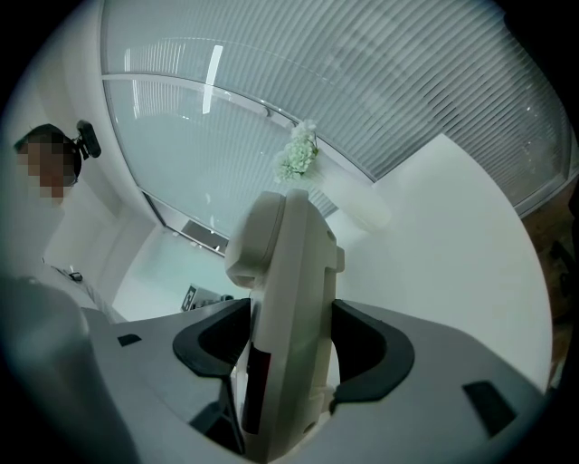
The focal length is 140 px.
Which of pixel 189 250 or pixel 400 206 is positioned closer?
pixel 400 206

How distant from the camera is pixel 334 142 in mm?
362

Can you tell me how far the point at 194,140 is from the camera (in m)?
0.452

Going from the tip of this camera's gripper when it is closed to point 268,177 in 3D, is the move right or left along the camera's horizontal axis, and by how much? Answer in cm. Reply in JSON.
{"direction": "left", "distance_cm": 8.1}

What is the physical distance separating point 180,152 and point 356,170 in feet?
2.601

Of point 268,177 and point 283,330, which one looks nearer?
point 283,330

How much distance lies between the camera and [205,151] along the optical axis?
494mm

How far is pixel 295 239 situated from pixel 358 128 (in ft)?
1.361

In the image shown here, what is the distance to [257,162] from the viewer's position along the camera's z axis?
493 millimetres

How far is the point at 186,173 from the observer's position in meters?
0.623

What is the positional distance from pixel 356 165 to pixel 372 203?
0.212 m

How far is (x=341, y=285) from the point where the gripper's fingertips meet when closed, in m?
0.273

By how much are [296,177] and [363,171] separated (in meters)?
0.304

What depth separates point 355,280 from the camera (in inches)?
11.47

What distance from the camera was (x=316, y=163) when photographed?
21.7 centimetres

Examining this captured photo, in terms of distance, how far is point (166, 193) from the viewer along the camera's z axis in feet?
2.708

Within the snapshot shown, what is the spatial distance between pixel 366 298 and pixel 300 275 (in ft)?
0.819

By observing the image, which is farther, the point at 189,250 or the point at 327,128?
the point at 189,250

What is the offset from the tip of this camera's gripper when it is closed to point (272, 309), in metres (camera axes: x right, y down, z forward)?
(-0.002, -0.010, -0.039)

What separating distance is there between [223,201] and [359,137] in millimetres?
729

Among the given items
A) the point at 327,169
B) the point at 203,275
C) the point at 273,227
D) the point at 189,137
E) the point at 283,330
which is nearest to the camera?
the point at 283,330

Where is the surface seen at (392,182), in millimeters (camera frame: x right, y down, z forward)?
(270, -127, 300)

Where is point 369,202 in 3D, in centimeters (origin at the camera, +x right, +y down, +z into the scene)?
(16.4, -5.8, 25.5)

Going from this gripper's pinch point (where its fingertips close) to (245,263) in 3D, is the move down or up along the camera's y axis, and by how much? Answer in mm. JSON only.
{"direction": "up", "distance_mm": 33}

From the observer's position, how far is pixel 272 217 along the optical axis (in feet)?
0.287

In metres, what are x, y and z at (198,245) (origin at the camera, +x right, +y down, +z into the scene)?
(-1.276, 0.202, 1.706)

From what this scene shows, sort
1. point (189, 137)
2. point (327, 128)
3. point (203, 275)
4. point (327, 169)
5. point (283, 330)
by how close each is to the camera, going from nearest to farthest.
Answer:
point (283, 330)
point (327, 169)
point (327, 128)
point (189, 137)
point (203, 275)
